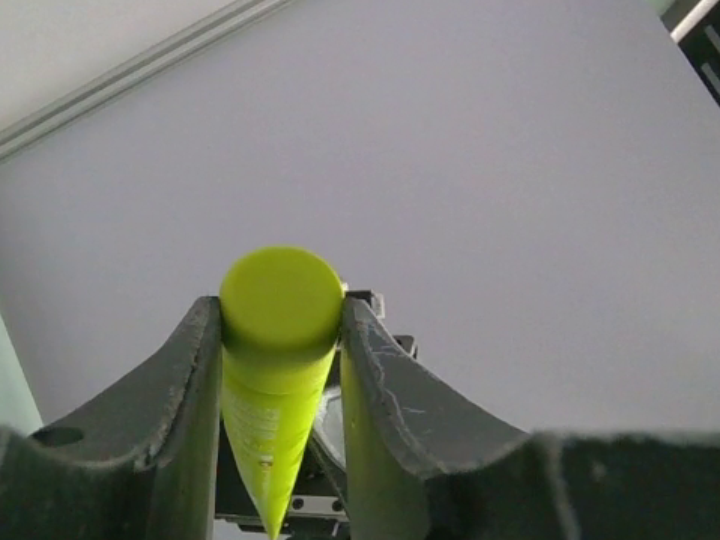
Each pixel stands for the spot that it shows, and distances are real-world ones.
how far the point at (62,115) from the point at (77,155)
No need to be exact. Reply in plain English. Estimated: 6 cm.
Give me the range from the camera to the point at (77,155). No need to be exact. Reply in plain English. Estimated at 87 cm.
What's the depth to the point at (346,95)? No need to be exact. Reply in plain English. About 86 cm from the camera.
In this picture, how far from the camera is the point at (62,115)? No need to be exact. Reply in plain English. 86 cm, roughly.
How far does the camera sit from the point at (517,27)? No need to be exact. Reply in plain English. It's roughly 86 cm from the lens.
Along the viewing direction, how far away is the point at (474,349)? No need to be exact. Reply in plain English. Depth: 82 cm.
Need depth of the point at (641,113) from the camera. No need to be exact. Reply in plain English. It's 85 cm away.
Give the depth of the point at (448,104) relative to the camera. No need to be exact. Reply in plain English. Approximately 86 cm.
